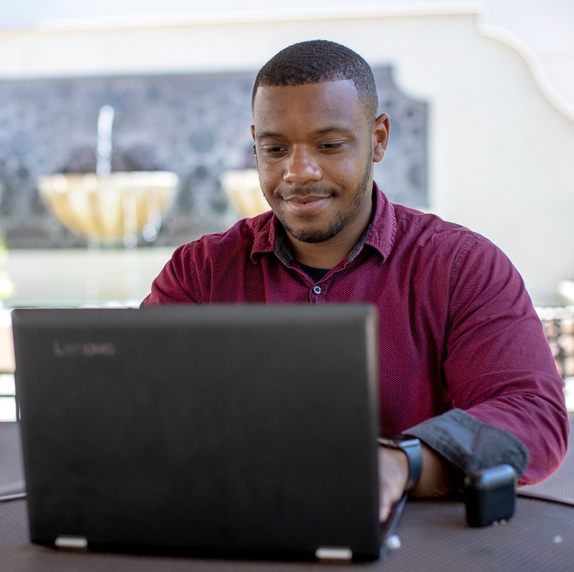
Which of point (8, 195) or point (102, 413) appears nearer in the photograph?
point (102, 413)

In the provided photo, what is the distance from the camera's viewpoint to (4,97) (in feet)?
17.6

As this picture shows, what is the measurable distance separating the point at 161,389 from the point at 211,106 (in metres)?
4.76

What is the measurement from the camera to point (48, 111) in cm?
536

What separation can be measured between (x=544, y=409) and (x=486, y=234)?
415cm

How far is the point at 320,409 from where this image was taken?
2.32ft

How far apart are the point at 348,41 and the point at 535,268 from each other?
6.32 ft

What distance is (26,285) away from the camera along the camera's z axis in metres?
5.39

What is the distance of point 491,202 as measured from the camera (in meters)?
5.07

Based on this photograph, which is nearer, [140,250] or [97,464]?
[97,464]

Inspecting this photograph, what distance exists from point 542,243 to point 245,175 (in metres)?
2.02

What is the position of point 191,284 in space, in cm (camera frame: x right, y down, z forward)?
(-20, 0, 158)

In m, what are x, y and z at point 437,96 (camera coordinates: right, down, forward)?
(0.99, -1.25, 5.07)

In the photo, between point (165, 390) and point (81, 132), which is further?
point (81, 132)

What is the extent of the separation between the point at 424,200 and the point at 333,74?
12.7 feet

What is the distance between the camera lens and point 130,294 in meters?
5.32

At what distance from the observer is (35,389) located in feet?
2.51

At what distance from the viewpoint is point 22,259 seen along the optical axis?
5.42m

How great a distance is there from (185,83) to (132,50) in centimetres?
41

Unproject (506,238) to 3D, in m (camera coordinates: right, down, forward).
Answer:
(1.45, -0.32, 5.06)

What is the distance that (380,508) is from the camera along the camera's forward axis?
77cm
